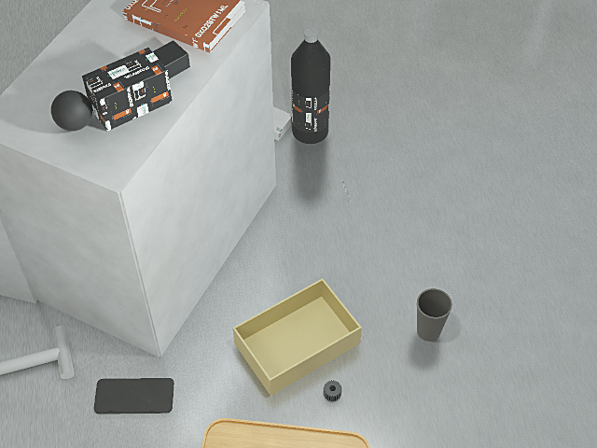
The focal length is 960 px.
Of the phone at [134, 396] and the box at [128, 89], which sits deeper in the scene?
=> phone
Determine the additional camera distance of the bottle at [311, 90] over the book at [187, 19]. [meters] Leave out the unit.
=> 0.41
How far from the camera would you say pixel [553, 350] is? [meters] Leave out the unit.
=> 1.96
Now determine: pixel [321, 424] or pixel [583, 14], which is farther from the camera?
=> pixel [583, 14]
